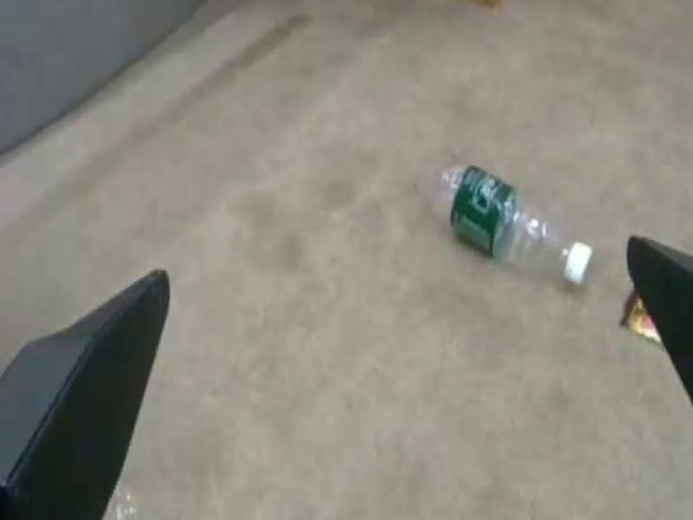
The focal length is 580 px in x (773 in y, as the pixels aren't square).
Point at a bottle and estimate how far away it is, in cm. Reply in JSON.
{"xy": [481, 207], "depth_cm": 62.3}
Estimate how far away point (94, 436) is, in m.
0.097
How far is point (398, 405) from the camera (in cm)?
52.3
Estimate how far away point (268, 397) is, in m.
0.533
